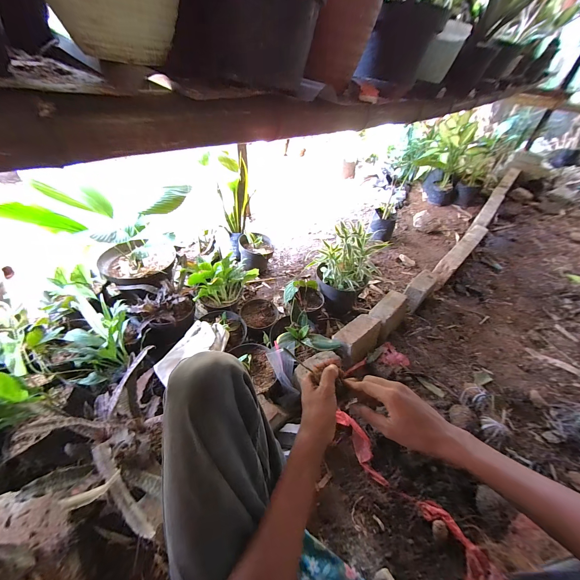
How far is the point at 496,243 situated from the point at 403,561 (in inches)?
69.62

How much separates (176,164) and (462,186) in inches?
83.92

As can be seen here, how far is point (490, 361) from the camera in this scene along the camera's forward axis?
1008mm

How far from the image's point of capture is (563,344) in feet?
3.60

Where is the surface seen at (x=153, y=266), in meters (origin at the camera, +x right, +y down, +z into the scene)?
(-0.558, -0.098, 1.034)

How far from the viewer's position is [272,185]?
233.5cm

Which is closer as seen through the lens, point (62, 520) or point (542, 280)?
point (62, 520)

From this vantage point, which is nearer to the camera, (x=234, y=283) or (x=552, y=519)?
(x=552, y=519)

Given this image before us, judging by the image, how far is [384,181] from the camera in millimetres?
2102

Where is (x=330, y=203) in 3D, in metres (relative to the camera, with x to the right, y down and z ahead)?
(0.321, -0.691, 2.019)

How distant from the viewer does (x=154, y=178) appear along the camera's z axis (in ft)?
3.26

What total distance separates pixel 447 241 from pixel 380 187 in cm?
72.9

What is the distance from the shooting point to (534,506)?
0.891 ft

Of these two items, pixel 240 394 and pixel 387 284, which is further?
pixel 387 284

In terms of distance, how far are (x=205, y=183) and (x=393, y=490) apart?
122.8 cm

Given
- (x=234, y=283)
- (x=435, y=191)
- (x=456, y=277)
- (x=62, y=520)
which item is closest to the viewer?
(x=62, y=520)

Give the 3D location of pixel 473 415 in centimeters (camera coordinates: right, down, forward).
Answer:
(54.8, 37.6, 75.3)

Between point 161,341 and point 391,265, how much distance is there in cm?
121.8

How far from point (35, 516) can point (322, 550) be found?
591 millimetres

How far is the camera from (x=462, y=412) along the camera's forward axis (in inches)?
30.08

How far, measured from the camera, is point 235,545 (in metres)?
0.31

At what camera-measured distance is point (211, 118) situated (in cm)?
33.4

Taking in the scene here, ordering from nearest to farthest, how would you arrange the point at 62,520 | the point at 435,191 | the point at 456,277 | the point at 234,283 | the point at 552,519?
the point at 552,519, the point at 62,520, the point at 234,283, the point at 456,277, the point at 435,191
